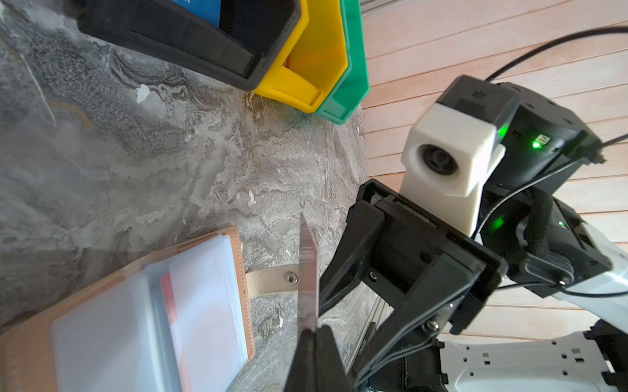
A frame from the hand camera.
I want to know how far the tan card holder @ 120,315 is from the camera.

The camera is 13.7 centimetres from the tan card holder @ 120,315.

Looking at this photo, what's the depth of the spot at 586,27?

Roughly 59.7 centimetres from the viewpoint.

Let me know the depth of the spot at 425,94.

It's about 73.7 centimetres away.

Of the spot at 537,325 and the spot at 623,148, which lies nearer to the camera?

The spot at 623,148, by the look of it.

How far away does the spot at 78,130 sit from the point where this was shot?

Depth: 13.5 centimetres.

